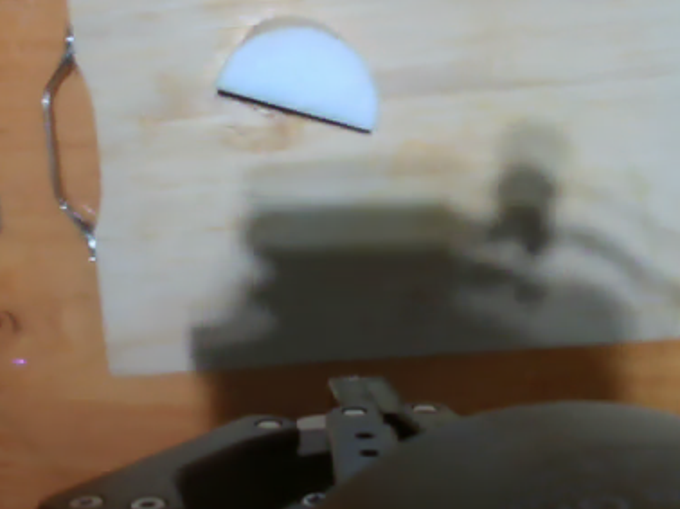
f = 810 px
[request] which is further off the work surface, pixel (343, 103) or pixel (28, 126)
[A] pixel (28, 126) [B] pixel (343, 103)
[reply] B
